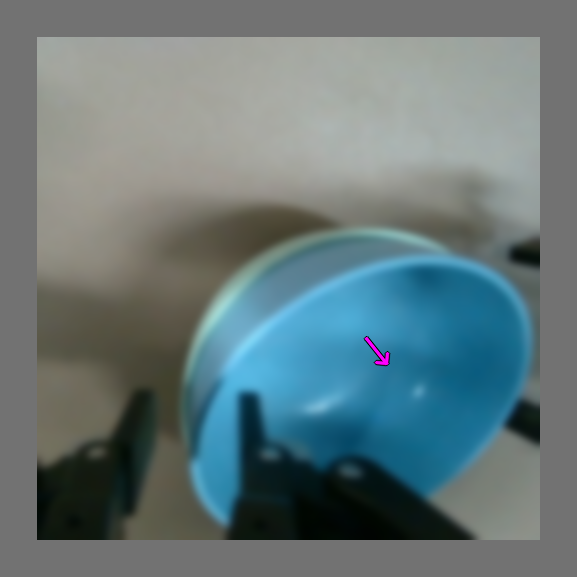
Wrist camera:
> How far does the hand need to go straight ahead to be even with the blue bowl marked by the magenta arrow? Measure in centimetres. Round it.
The blue bowl marked by the magenta arrow is 6 cm ahead.
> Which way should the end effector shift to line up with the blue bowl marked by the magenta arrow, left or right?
It's right for the blue bowl marked by the magenta arrow.
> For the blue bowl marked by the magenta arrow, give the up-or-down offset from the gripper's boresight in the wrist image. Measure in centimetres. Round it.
A correction of 1 cm up.
